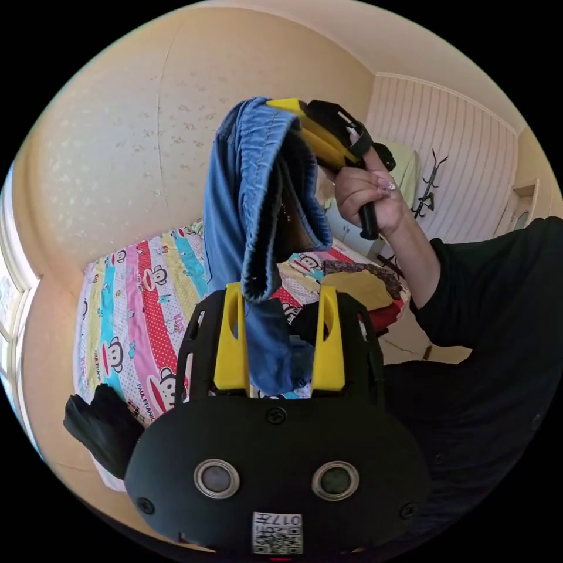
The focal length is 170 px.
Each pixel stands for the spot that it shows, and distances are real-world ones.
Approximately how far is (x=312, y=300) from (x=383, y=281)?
39.7 centimetres

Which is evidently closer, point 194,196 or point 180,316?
point 180,316

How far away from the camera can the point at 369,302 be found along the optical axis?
0.68 meters

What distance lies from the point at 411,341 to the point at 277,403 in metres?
1.93

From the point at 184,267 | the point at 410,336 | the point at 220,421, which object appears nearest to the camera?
the point at 220,421

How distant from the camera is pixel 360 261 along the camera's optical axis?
1094 millimetres

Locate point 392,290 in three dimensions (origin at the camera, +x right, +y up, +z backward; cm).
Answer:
(55.8, -1.4, -76.3)

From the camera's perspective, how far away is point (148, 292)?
79.5 centimetres

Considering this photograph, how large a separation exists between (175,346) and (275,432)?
0.80 meters

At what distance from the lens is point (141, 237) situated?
1087 mm

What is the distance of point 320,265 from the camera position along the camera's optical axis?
108.5cm

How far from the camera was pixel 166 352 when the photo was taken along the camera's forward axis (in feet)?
1.98

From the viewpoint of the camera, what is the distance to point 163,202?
1043mm

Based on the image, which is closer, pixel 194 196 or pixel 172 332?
pixel 172 332

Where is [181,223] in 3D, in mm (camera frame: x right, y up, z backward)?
(-943, 576, -1260)

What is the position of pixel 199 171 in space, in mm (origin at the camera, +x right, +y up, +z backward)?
(-711, 951, -1050)

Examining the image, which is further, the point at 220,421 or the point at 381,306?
the point at 381,306

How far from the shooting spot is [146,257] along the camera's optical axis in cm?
97.9

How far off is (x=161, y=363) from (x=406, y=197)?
2436 mm

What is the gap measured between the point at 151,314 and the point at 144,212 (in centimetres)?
92.9

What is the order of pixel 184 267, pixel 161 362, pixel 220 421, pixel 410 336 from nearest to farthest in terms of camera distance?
pixel 220 421 → pixel 161 362 → pixel 184 267 → pixel 410 336

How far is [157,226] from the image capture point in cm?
113.2

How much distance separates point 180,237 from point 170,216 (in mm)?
239
